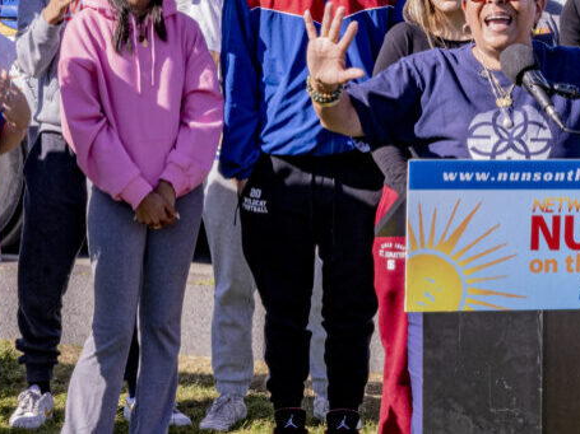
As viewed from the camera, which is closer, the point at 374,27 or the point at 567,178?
the point at 567,178

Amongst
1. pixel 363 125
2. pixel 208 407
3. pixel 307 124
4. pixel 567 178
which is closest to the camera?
pixel 567 178

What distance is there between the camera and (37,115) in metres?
4.94

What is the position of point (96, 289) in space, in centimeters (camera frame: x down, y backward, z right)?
(27, -416, -71)

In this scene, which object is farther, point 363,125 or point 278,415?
point 278,415

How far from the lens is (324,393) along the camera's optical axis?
17.6 ft

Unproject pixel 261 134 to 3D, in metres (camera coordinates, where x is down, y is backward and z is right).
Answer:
(-0.34, -4.54, -0.11)

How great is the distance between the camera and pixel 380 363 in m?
6.06

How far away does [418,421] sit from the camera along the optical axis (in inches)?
119

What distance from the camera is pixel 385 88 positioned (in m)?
3.61

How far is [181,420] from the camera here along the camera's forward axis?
5.15 metres

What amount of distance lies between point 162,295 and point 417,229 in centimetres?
175

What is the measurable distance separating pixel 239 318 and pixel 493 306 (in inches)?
107

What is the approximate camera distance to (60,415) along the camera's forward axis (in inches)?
206

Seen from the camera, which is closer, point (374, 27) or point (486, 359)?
point (486, 359)

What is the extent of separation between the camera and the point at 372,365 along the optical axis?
6.08m

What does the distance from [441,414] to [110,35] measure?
2071mm

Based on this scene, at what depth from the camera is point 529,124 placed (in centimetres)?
349

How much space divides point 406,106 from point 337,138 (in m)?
0.86

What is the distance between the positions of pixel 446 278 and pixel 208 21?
127 inches

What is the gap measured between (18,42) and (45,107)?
13.9 inches

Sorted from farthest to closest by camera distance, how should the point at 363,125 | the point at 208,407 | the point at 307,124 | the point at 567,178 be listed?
the point at 208,407 → the point at 307,124 → the point at 363,125 → the point at 567,178

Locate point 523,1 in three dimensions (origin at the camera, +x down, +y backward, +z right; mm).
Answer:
(-692, -3564, 749)
